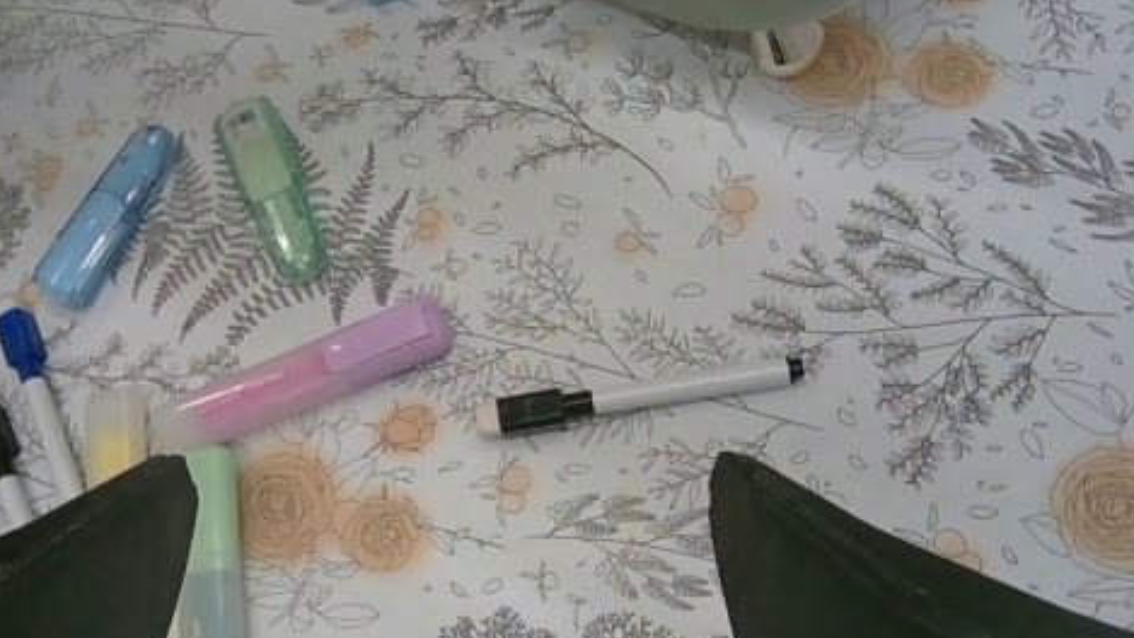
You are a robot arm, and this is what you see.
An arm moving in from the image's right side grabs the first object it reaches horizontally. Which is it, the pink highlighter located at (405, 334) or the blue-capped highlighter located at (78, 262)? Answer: the pink highlighter
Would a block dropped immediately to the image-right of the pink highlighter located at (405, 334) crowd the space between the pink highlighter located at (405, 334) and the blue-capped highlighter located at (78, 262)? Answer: no
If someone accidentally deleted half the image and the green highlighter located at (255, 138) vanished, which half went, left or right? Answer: left
